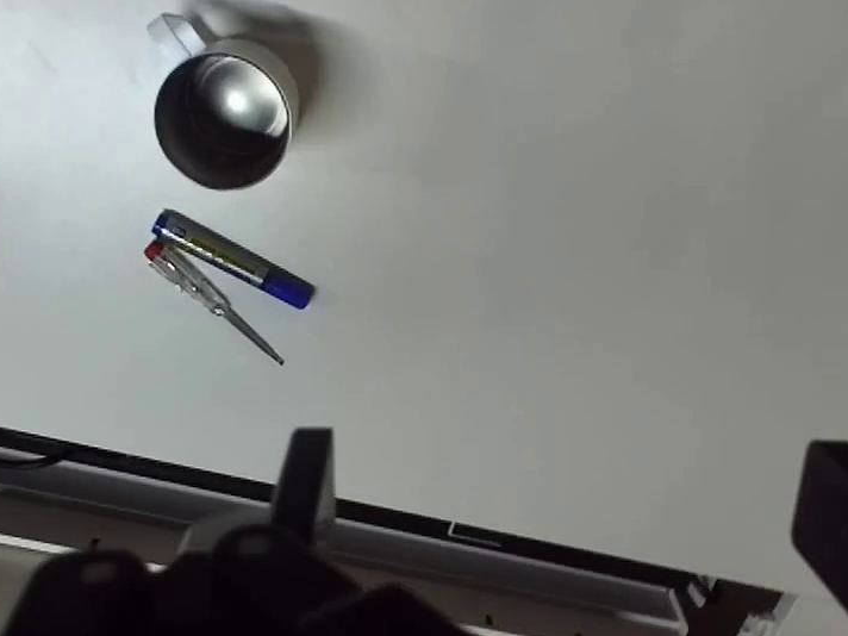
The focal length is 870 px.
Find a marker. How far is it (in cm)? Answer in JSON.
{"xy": [178, 226], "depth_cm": 65.6}
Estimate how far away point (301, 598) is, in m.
0.10
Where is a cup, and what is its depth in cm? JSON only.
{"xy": [225, 104], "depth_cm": 61.3}
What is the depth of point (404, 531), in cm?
92.6
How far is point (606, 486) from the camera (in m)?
0.80
